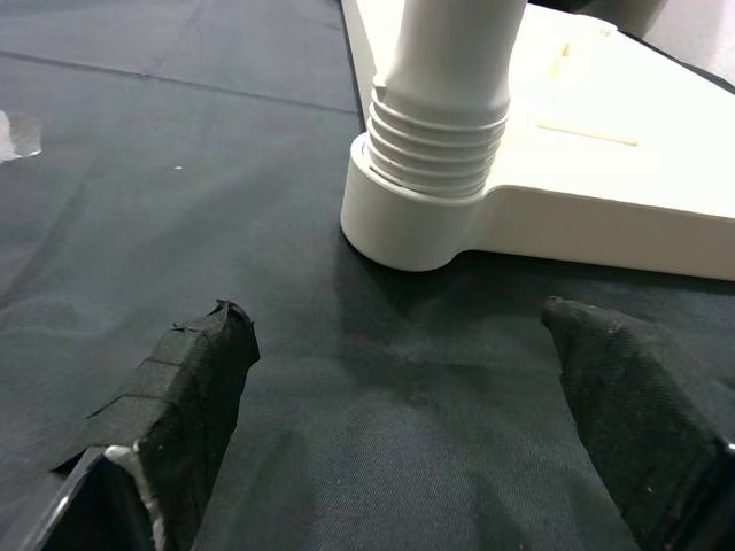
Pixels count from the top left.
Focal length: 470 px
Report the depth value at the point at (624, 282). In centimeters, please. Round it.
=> approximately 21 cm
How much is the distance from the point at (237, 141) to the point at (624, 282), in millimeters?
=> approximately 193 mm
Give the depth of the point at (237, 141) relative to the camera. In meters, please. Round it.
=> approximately 0.23 m
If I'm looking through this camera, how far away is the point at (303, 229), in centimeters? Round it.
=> approximately 19 cm
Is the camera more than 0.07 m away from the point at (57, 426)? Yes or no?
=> yes
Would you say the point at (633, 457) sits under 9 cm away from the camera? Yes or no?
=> yes
